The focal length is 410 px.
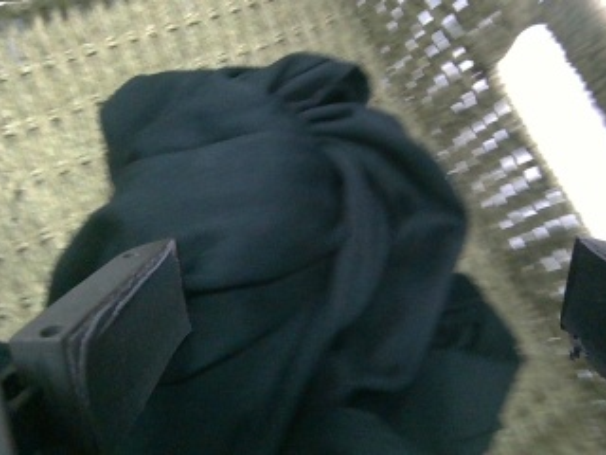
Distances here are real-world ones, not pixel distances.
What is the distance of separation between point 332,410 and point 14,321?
0.444 ft

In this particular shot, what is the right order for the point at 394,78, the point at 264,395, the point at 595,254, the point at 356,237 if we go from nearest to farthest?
the point at 595,254 < the point at 264,395 < the point at 356,237 < the point at 394,78

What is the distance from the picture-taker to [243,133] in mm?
141

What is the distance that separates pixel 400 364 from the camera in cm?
14.3

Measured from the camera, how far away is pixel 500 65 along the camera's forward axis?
0.21 meters

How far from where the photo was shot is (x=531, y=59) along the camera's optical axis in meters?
0.23

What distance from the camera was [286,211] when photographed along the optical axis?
127 millimetres

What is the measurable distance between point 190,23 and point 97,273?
0.603 ft

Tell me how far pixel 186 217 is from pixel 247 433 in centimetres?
6.2

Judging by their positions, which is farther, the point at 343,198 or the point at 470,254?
the point at 470,254

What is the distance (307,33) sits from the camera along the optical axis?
0.734ft

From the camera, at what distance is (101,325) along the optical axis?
63 mm

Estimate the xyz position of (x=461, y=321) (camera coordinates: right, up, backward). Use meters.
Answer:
(0.069, -0.041, -0.174)

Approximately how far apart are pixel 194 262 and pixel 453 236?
3.98 inches

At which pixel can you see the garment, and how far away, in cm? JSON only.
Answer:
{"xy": [292, 218], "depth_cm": 12.8}

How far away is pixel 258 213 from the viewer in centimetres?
12.1

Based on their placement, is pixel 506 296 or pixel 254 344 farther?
pixel 506 296

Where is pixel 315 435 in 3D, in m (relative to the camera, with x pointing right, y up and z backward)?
(0.004, -0.062, -0.123)
